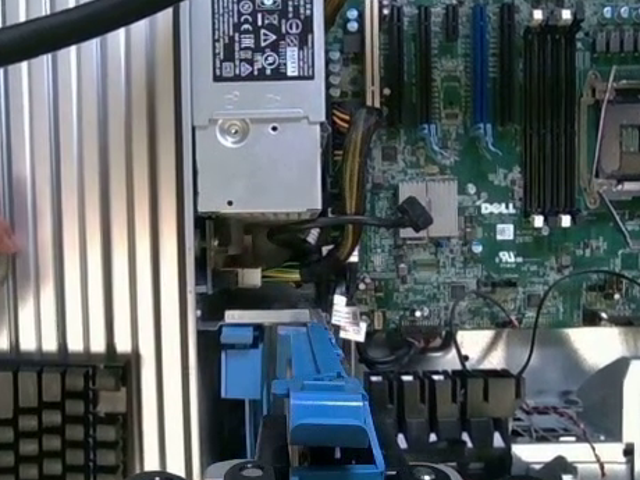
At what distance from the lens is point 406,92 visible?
0.430m

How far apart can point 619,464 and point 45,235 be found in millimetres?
451

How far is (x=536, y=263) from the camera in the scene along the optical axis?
43.5cm

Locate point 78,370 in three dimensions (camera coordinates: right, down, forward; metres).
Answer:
(-0.186, 0.101, 0.404)

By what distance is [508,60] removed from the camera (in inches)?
16.78

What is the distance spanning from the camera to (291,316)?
285 mm

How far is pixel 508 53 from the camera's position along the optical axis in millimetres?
425

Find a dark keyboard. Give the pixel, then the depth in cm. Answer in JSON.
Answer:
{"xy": [46, 448], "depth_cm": 39.7}

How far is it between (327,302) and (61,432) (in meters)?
0.231

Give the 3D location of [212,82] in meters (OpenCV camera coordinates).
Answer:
(-0.054, -0.077, 0.274)

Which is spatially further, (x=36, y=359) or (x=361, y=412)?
(x=36, y=359)

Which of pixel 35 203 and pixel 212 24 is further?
pixel 35 203

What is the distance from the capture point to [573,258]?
0.436 metres

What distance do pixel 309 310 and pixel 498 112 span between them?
0.240 m

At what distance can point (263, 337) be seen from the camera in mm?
292

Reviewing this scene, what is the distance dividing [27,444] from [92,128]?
256 mm

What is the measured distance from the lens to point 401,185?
0.421 metres

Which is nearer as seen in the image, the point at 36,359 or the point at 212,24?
the point at 212,24
